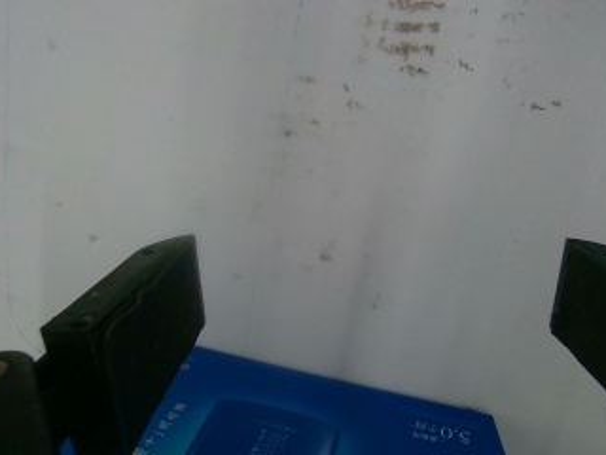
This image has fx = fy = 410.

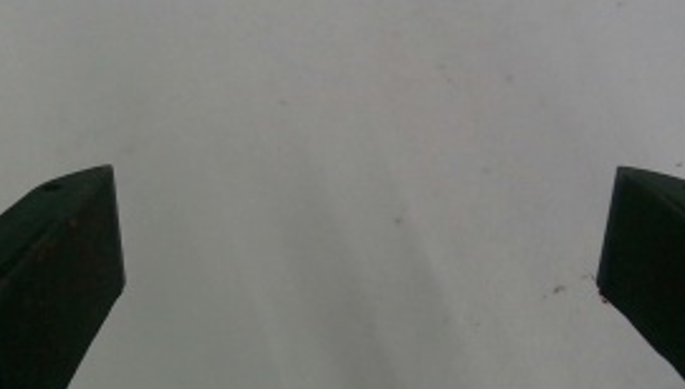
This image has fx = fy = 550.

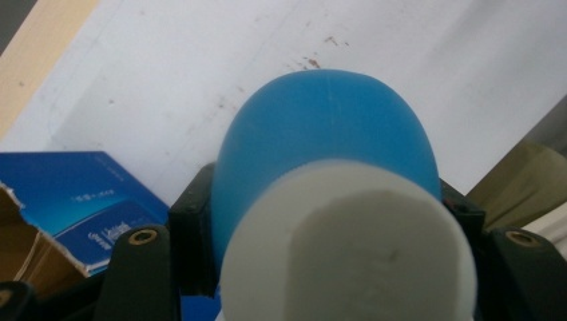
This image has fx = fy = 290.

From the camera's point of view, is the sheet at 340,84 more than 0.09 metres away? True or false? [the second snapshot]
true

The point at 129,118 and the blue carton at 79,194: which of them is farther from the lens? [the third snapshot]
The point at 129,118, it's more distant.

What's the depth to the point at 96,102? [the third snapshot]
About 0.381 metres.

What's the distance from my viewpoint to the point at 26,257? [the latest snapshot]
About 0.300 metres.

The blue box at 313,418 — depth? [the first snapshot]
The depth is 0.224 metres.

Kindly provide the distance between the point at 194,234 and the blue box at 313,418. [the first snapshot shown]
Around 0.131 metres.

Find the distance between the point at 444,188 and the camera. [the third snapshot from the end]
Around 0.227 metres.

